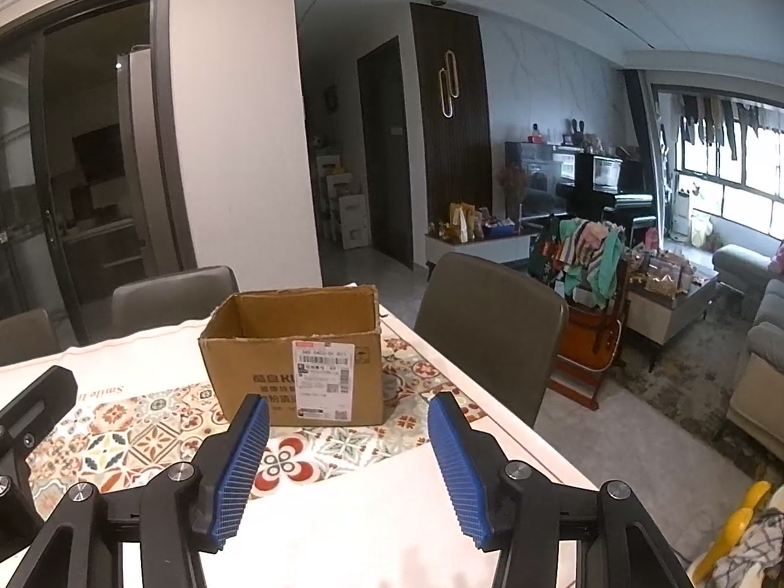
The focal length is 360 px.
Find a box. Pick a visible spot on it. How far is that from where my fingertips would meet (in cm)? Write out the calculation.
Where the fingertips would meet: pixel (350, 405), depth ≈ 12.9 cm
Box: pixel (254, 365), depth ≈ 44.6 cm
Forward = object depth − fingertip depth = 44.6 − 12.9 = 31.7 cm
Right of the fingertips ≈ -11.8 cm
Down from the fingertips ≈ 4.0 cm
Total distance = √(forward² + right² + down²) = √(31.7² + (-11.8)² + 4.0²) = 34.1 cm
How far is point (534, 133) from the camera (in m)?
2.722
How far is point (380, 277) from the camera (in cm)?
315.2
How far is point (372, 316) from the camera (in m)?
0.565
